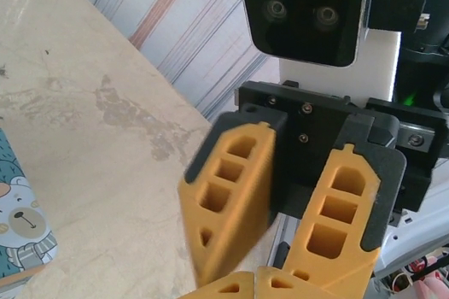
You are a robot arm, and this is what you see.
Report the distance the box at (17, 238) lies ahead of the fingertips along the gripper's heading. I need it in centimeters.
Answer: 10.4
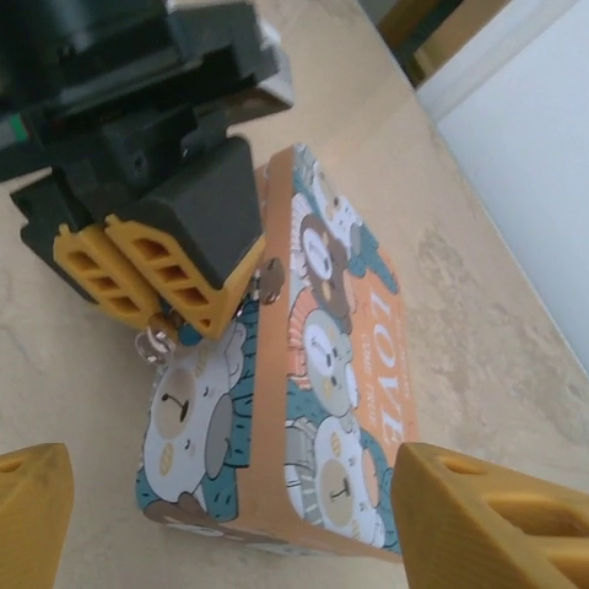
Report the distance the cartoon-animal box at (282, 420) lies ahead of the fingertips along the gripper's heading. I need it in centimeters.
Answer: 5.9
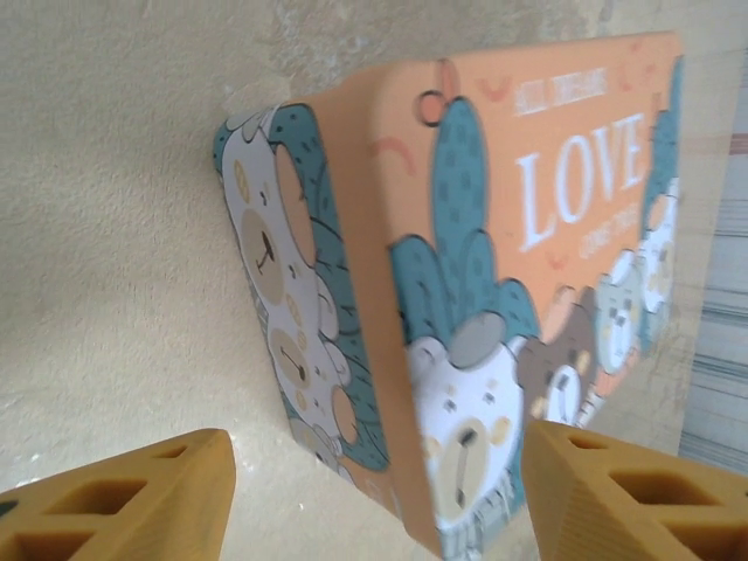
Report the distance the orange-and-teal printed box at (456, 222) lies ahead of the fingertips along the gripper's heading. I need it in centimeters.
Answer: 2.4
